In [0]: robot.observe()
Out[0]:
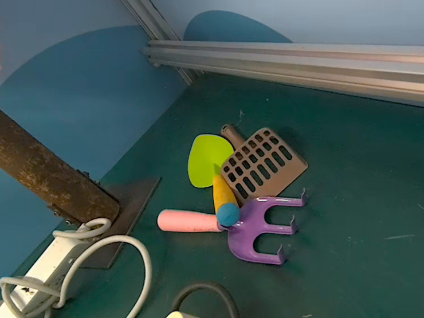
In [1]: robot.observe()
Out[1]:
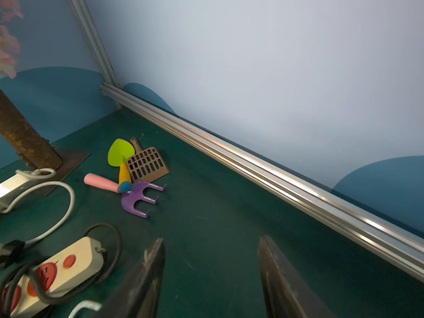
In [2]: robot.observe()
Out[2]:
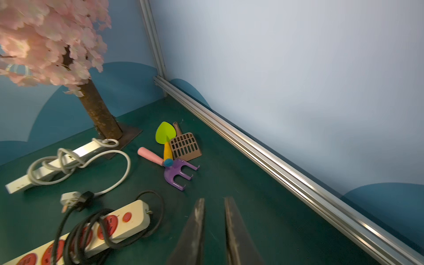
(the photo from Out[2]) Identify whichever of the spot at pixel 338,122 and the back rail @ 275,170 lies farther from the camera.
the back rail @ 275,170
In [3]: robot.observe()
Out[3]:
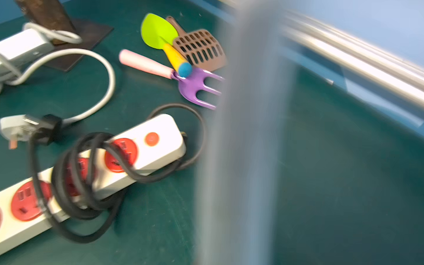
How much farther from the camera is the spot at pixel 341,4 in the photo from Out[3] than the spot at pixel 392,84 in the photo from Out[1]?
12.9 cm
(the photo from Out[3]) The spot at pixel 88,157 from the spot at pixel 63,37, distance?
21.0 cm
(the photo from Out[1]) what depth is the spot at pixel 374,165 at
24.2 cm
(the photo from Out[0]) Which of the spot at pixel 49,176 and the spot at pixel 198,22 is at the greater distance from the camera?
the spot at pixel 198,22
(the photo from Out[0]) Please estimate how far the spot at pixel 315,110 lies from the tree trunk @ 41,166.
36.3 cm
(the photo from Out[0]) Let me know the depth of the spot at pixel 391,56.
31.6 cm
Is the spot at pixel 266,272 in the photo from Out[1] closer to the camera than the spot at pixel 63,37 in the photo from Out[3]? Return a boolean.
true
